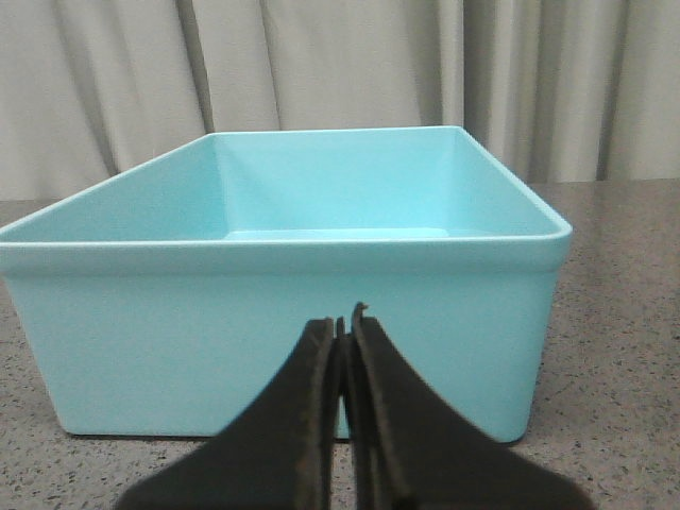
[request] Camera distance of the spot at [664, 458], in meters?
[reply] Around 0.222 m.
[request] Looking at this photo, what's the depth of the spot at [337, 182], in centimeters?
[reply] Around 50.5 cm.
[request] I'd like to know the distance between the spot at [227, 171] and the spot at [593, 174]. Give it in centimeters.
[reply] Around 47.6 cm.
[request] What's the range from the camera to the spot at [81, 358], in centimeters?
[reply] Around 22.7 cm.
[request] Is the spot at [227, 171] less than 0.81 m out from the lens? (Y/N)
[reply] Y.
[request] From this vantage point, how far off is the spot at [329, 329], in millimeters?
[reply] Around 109 mm.
